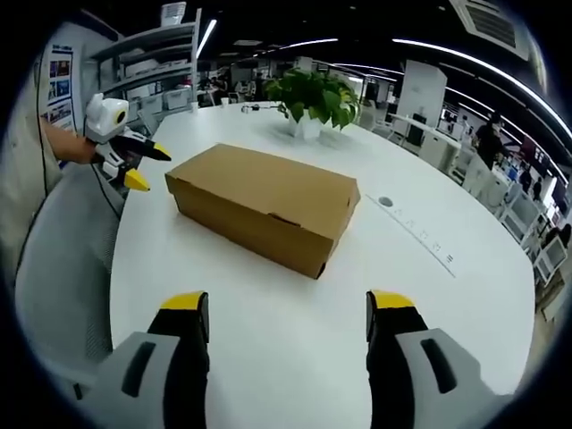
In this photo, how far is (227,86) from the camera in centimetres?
473.7

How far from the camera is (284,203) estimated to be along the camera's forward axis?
0.231 metres

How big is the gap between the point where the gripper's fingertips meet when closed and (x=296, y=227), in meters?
0.086

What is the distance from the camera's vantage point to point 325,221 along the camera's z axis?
8.33 inches

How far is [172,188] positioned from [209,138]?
0.479 metres

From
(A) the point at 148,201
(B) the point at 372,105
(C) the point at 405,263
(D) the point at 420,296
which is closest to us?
(D) the point at 420,296

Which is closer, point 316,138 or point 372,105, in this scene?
point 316,138

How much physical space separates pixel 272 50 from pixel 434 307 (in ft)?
23.982

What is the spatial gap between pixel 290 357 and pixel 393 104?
20.361 ft

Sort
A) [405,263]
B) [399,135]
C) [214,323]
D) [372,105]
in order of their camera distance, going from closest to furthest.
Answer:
[214,323] → [405,263] → [399,135] → [372,105]

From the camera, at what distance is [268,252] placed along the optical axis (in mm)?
263

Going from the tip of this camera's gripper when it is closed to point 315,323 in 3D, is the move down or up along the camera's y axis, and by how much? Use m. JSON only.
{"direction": "down", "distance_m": 0.084}

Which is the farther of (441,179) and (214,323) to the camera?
(441,179)

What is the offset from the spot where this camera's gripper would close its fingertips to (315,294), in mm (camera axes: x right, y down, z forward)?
(26, 57, 107)

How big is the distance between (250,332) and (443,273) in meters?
0.355

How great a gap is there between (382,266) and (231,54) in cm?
725.1

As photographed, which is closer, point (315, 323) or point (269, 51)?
point (315, 323)

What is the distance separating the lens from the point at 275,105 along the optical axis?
139.9 cm

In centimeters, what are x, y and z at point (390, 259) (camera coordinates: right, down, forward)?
(17.9, 8.4, 28.5)

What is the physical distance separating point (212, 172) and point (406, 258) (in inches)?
14.51

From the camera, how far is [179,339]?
56 millimetres

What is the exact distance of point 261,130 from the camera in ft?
2.546

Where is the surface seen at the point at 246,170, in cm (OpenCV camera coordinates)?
(-6.5, -6.5, 29.1)

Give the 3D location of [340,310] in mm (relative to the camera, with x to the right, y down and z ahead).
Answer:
(70, 131, 217)

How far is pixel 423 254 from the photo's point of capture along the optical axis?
29.4 cm

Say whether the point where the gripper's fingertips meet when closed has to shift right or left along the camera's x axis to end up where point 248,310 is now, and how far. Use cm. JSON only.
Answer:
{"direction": "left", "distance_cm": 5.9}

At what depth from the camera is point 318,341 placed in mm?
184
